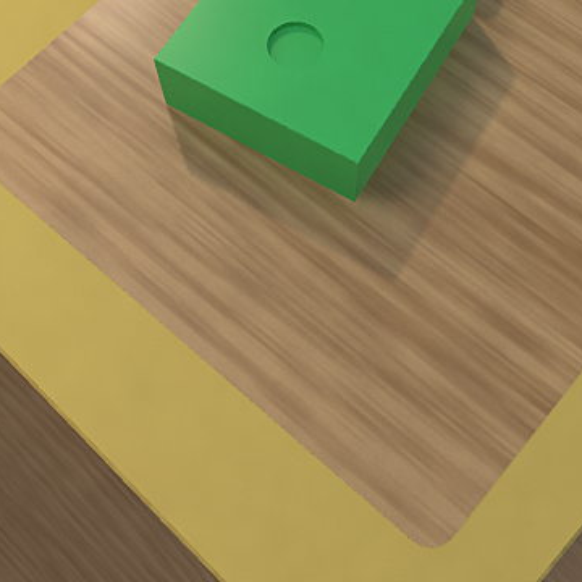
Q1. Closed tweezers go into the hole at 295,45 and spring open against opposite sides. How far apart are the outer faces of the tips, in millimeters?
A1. 28 mm

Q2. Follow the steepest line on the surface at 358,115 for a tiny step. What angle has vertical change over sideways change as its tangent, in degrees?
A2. 0 deg

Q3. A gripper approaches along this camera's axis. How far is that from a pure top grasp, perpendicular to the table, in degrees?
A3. 21 deg

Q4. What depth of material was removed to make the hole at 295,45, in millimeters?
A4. 4 mm

